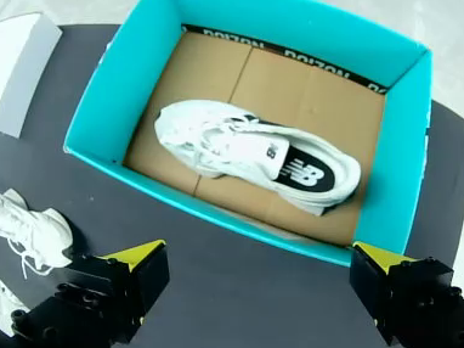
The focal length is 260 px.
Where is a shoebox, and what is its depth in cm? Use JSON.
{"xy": [395, 195], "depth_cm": 28.2}
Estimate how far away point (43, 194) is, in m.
0.386
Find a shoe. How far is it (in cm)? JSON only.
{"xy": [255, 151], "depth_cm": 29.9}
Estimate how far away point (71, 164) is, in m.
0.398
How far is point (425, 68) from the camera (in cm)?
27.1
